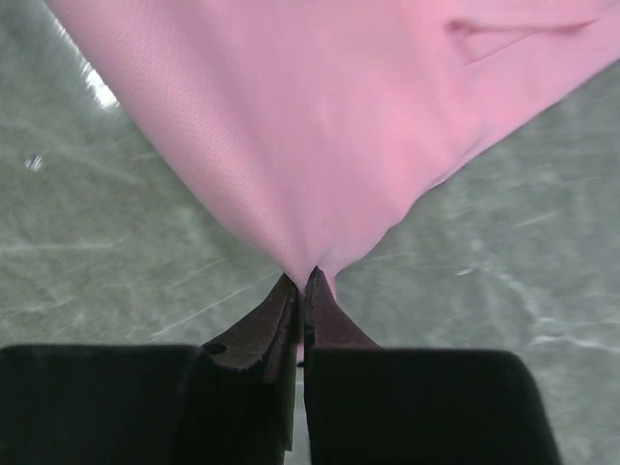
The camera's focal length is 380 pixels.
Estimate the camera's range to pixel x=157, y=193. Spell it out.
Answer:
twenty-one centimetres
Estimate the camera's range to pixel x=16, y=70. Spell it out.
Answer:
nineteen centimetres
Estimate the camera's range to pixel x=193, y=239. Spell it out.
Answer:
twenty-two centimetres
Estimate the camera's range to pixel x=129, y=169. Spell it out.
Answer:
twenty-one centimetres
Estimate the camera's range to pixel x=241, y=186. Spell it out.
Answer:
fourteen centimetres
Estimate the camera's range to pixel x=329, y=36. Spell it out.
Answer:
twenty centimetres
